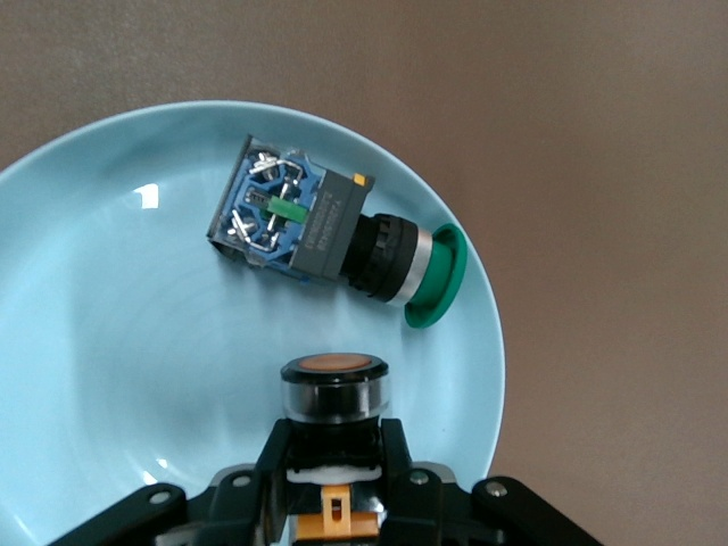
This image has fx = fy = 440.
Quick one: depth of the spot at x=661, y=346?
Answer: Approximately 21.7 centimeters
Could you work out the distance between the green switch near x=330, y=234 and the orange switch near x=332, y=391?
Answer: Approximately 4.8 centimeters
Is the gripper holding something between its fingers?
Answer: Yes, it is holding a round push button with an orange-brown top.
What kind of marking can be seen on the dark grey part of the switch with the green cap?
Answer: There is some faint lettering printed on the dark grey part.
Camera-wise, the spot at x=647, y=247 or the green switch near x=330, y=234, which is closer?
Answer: The green switch near x=330, y=234
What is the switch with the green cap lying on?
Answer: It is lying on a light blue plate.
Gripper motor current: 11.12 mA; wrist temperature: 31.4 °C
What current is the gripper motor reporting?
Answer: The gripper motor is reporting 11.12 mA.
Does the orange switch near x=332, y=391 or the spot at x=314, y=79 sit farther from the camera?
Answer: The spot at x=314, y=79
